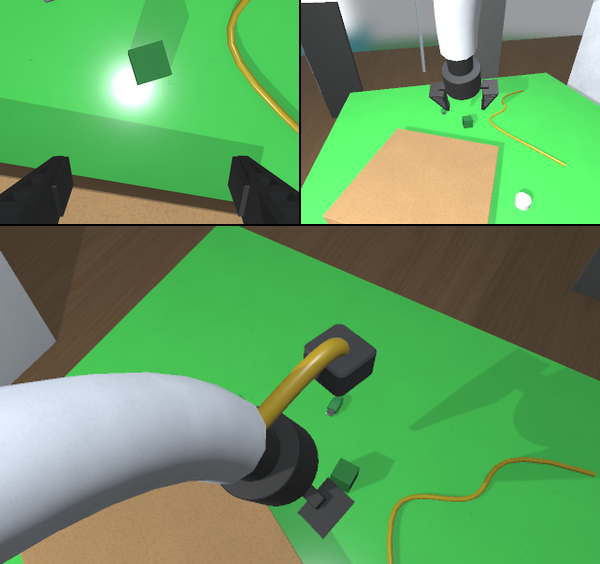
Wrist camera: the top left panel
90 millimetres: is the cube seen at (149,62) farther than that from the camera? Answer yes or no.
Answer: yes
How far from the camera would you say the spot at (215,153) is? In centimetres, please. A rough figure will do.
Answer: roughly 21 centimetres
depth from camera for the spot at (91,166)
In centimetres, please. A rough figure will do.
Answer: roughly 20 centimetres
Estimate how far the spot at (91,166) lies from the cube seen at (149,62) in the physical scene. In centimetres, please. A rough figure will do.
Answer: roughly 8 centimetres
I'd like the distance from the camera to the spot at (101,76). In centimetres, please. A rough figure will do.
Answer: roughly 20 centimetres
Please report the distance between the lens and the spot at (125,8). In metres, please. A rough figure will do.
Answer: roughly 0.20 metres
